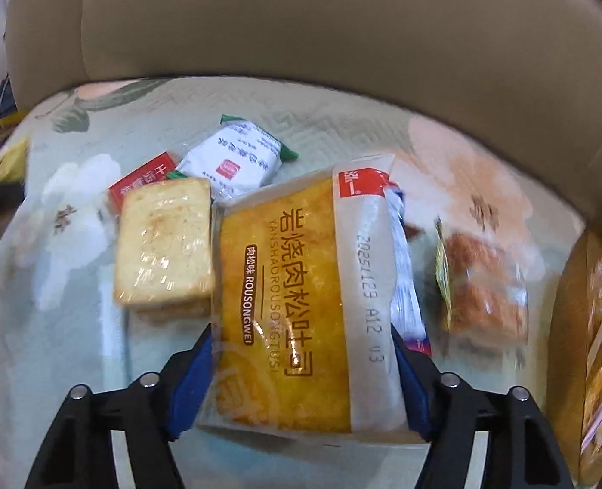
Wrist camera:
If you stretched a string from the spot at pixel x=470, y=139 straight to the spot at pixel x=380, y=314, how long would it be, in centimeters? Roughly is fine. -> 26
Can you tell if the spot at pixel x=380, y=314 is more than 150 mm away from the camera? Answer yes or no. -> No
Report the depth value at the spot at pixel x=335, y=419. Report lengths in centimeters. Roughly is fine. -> 8
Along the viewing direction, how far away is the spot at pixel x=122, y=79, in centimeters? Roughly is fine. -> 23
